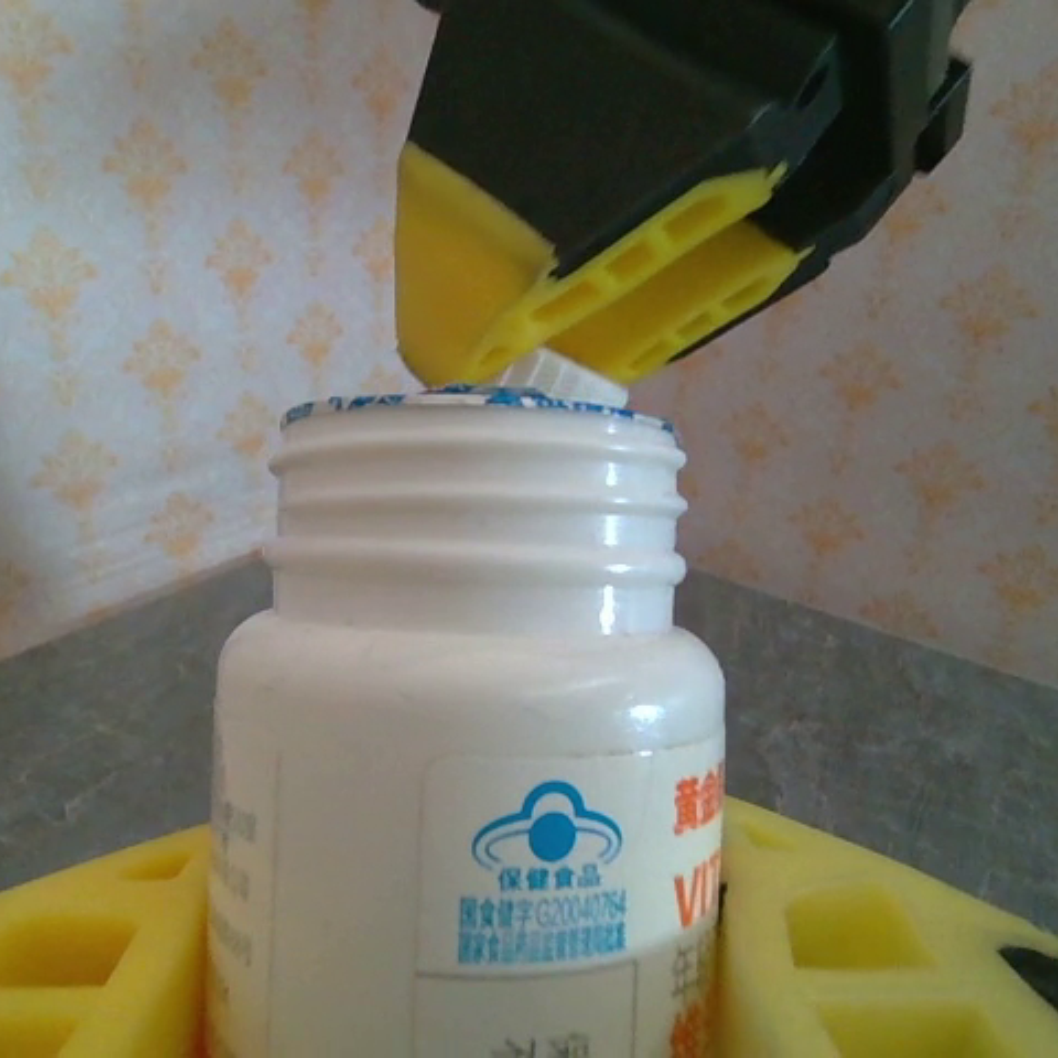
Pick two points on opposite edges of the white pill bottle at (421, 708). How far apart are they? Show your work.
Actual size ≈ 3.8 cm
Endpoints: (214, 708), (724, 708)
Apparent size = 724 - 214 = 510 px
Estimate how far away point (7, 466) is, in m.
0.529
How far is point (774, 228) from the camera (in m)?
0.166
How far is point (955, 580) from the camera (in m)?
0.651
